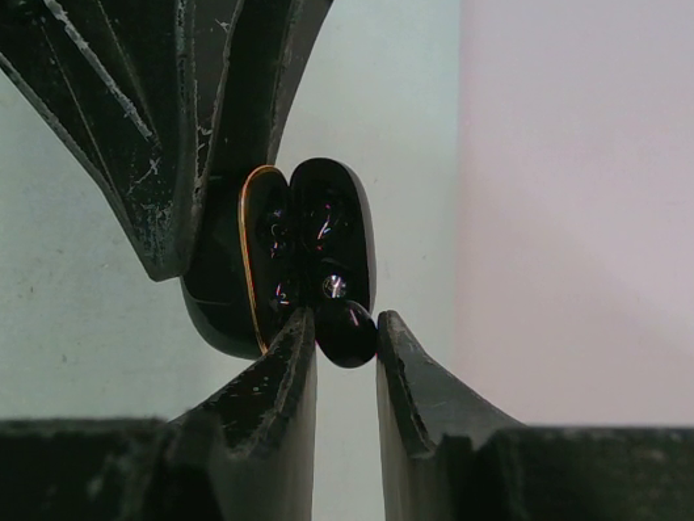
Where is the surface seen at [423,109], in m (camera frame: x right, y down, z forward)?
(0.093, -0.185, 0.688)

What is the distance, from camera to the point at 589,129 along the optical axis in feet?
2.29

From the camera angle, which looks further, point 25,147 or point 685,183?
point 685,183

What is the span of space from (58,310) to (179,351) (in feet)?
0.30

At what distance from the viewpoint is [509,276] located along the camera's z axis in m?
0.74

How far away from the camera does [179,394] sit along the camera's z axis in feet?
1.26

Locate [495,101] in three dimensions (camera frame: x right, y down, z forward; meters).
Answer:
(0.203, -0.218, 0.769)

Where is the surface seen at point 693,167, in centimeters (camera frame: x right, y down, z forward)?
(39.2, -10.6, 63.2)

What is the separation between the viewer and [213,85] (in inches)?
4.92

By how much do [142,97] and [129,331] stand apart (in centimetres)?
25.3

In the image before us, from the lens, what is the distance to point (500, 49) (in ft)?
2.52

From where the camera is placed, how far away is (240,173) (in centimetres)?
14.6

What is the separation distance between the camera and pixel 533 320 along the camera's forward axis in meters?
0.72

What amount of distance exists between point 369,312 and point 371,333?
0.044 feet

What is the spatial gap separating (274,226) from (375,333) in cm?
3.8

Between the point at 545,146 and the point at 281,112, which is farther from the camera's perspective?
the point at 545,146

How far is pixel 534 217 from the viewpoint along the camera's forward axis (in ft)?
2.39

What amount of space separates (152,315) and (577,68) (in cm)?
61.1

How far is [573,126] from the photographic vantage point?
2.325 ft

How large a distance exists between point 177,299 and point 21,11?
0.890 feet

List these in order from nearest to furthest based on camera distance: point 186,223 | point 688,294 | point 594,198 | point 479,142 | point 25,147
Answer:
point 186,223, point 25,147, point 688,294, point 594,198, point 479,142

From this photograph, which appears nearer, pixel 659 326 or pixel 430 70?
pixel 659 326

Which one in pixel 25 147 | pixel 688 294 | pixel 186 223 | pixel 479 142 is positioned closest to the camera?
pixel 186 223
